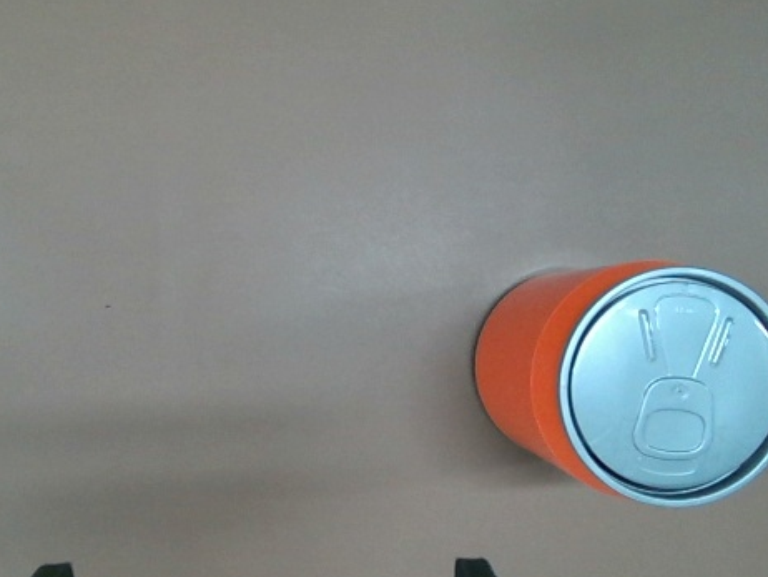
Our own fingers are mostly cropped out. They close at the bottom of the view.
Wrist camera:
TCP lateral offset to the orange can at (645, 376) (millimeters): right: 244
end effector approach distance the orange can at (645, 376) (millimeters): 274
